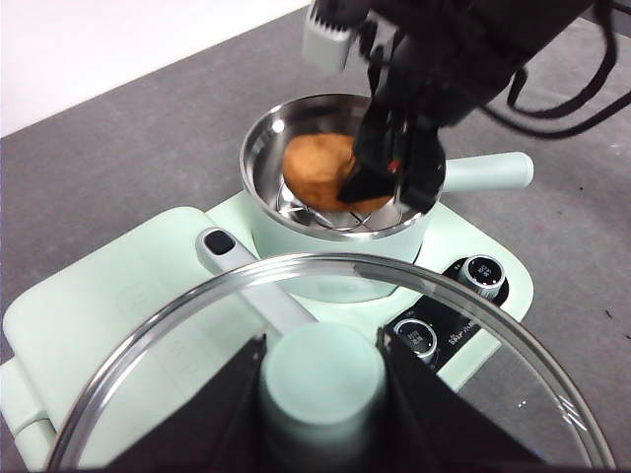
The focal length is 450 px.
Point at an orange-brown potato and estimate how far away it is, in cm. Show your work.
Position in the image: (318, 162)
Opposite edges: (336, 133), (336, 211)
Apparent size = 211 - 133 = 78 px
Physical size: about 6.2 cm
Depth = focal length * physical size / apparent size = 450 * 6.2 / 78 = 35.8 cm
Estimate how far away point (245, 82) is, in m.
0.636
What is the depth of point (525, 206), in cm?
50.7
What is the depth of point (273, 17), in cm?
74.2
